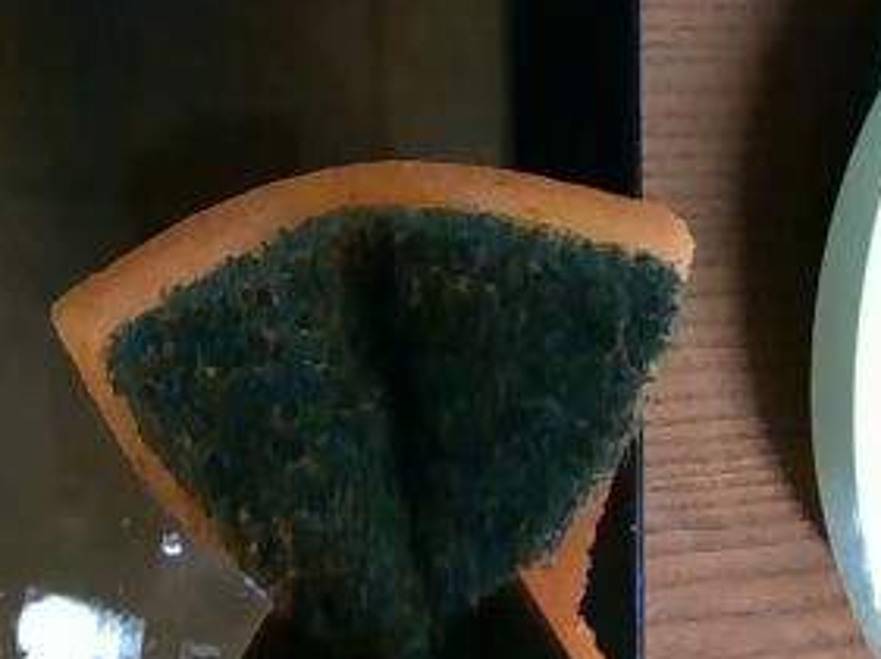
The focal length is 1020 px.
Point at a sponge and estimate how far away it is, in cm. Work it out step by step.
Location: (371, 343)
Endpoints: (85, 378), (619, 457)
Size in the image = sqrt((619 - 85)^2 + (457 - 378)^2) = 540 px
Physical size: about 4.2 cm
Distance = focal length * physical size / size in the image = 1020 * 4.2 / 540 = 7.9 cm
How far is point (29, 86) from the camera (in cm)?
16.6
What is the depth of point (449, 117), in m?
0.180
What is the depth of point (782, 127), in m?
0.196
